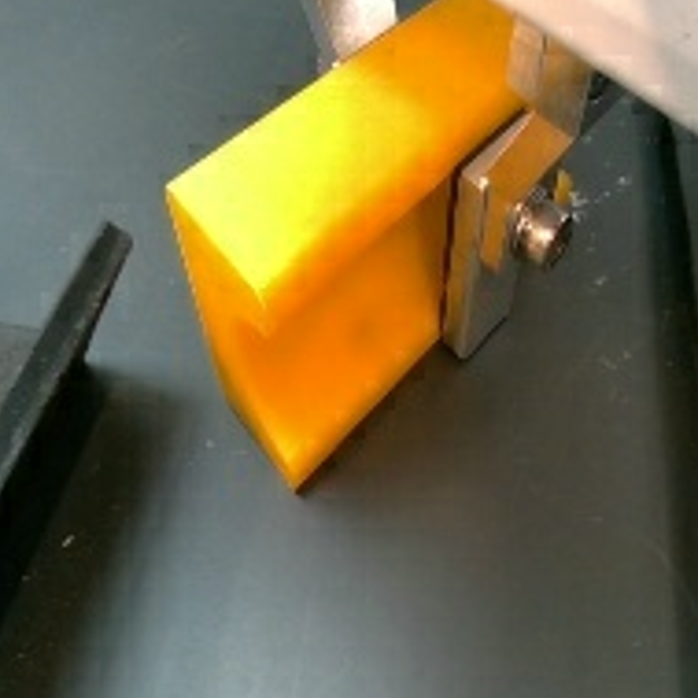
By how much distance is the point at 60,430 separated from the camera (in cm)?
13.9

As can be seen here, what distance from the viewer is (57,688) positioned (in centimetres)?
10.9

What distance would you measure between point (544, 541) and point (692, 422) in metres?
0.043

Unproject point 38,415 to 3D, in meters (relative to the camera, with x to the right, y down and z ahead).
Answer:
(-0.051, 0.008, 0.098)

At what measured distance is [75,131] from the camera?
0.661ft

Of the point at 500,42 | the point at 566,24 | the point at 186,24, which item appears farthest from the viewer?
the point at 186,24

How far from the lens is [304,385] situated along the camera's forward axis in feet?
0.392

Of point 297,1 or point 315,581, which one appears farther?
point 297,1

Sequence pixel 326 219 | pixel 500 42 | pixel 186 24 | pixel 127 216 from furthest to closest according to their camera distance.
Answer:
1. pixel 186 24
2. pixel 127 216
3. pixel 500 42
4. pixel 326 219

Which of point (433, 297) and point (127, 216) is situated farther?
point (127, 216)

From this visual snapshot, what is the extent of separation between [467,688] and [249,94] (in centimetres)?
16.3

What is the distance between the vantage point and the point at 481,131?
0.374 feet

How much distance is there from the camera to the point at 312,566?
0.117 metres

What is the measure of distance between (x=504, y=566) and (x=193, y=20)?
0.200 meters

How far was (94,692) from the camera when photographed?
10.8 centimetres

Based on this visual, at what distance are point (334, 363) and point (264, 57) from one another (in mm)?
129

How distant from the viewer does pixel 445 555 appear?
0.116 metres

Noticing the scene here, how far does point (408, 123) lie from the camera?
0.111 metres

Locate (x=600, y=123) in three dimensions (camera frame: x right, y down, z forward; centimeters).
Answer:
(8.1, -5.5, 18.5)

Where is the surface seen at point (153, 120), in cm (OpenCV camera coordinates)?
(-6.6, -5.8, 20.1)

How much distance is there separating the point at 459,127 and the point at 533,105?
0.69 inches

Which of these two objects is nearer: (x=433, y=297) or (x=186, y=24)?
(x=433, y=297)

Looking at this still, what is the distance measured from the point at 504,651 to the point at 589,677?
16mm
